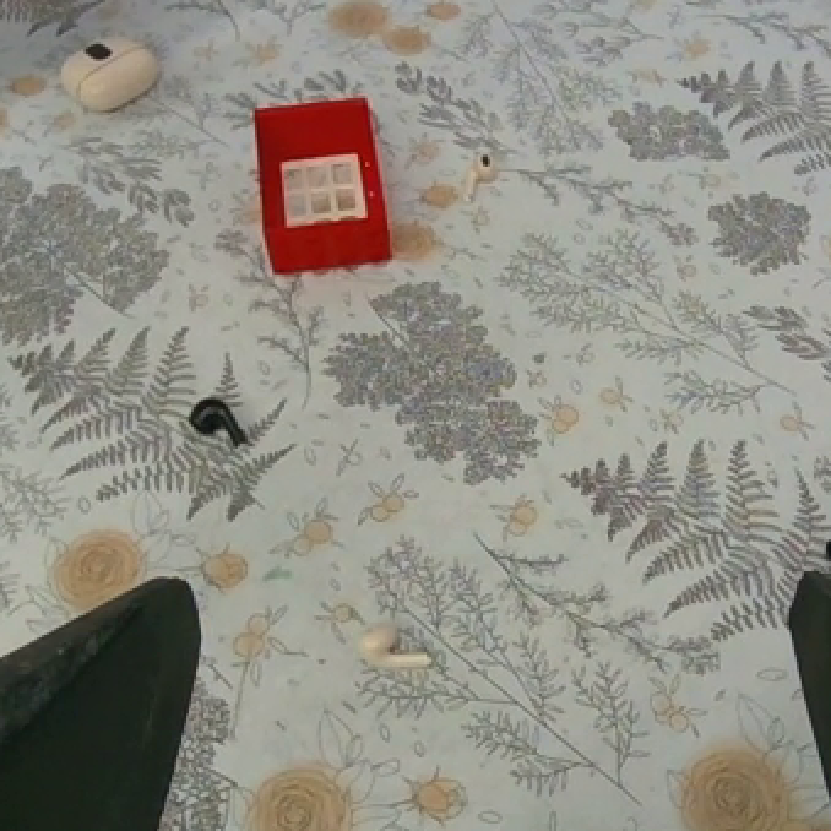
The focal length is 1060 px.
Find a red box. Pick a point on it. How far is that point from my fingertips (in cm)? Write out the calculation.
Where the fingertips would meet: at (494, 598), depth ≈ 14.9 cm
Red box: at (297, 131), depth ≈ 59.8 cm
Ahead = object depth - fingertip depth = 59.8 - 14.9 = 44.9 cm
Right of the fingertips ≈ -11.4 cm
Down from the fingertips ≈ -20.8 cm
Distance = sqrt(ahead^2 + right^2 + down^2) = sqrt(44.9^2 + (-11.4)^2 + (-20.8)^2) = 50.8 cm
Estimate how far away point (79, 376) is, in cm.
53.0
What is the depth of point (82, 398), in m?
0.523
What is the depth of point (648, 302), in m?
0.559
